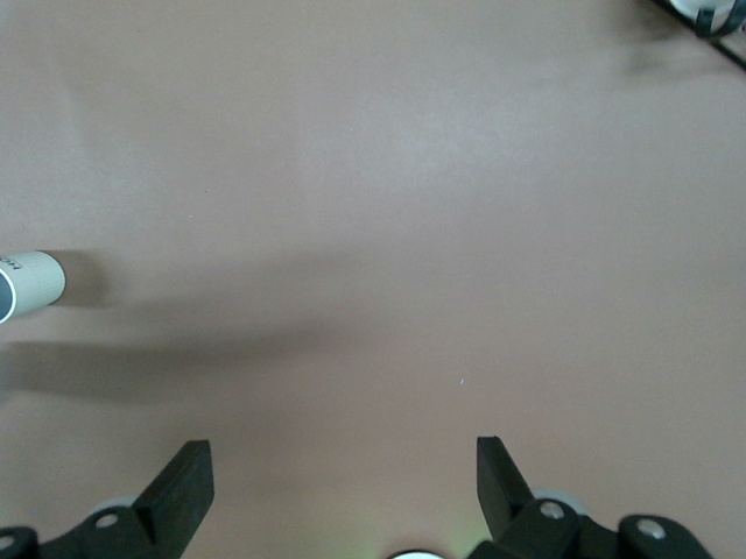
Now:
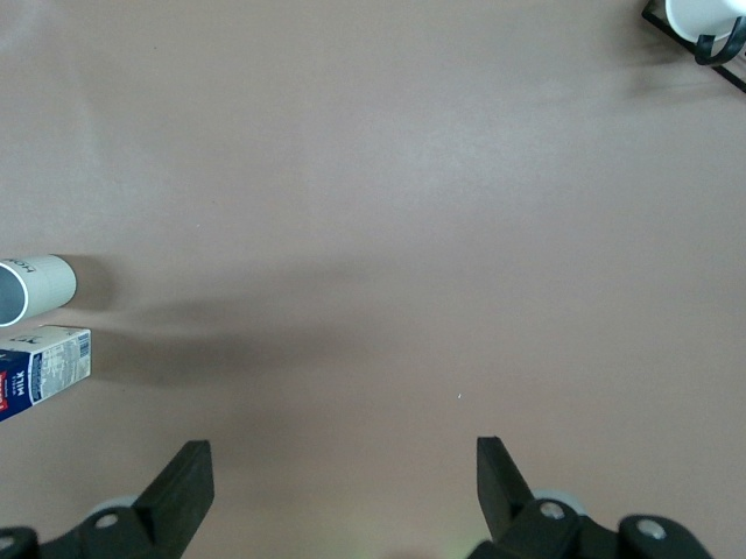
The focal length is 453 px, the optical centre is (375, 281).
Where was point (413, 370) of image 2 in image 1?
[414, 358]
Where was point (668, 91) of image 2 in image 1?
[666, 68]
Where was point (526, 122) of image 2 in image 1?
[523, 103]
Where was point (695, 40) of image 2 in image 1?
[694, 13]
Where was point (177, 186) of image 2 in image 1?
[167, 177]
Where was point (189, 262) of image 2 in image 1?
[182, 255]
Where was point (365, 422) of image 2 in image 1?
[367, 411]
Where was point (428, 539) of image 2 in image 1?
[433, 526]
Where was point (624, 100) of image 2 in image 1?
[622, 78]
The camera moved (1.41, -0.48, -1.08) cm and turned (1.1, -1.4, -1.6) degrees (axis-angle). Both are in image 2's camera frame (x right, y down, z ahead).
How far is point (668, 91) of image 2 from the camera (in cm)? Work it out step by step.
Match in image 1: (666, 68)
Lens distortion: small
Without the rotation = (666, 68) rotated by (-1.1, 1.4, 1.6) degrees = (685, 84)
Shift in x = 685 - 668 = 17 px
Pixels from centre = 685 - 375 = 310 px
Depth = (focal length · move right - pixels from centre · move ahead) / shift = (453 · 1.41 - 310 · (-1.08)) / 17 = (638.73 - (-334.8)) / 17 = 973.53 / 17 = 57.3 cm
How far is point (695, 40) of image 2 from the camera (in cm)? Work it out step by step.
Match in image 1: (694, 13)
Lens distortion: small
Without the rotation = (694, 13) rotated by (-1.1, 1.4, 1.6) degrees = (715, 29)
Shift in x = 715 - 695 = 20 px
Pixels from centre = 715 - 375 = 340 px
Depth = (focal length · move right - pixels from centre · move ahead) / shift = (453 · 1.41 - 340 · (-1.08)) / 20 = (638.73 - (-367.2)) / 20 = 1005.93 / 20 = 50.3 cm
